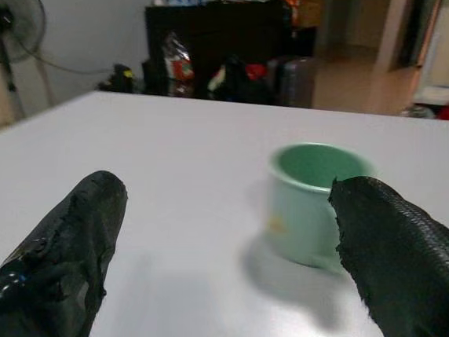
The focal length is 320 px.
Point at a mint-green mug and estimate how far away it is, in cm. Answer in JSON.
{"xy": [298, 234], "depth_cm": 25.1}
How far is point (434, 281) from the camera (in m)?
0.062
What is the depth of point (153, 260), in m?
0.279
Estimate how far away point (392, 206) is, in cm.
7.7
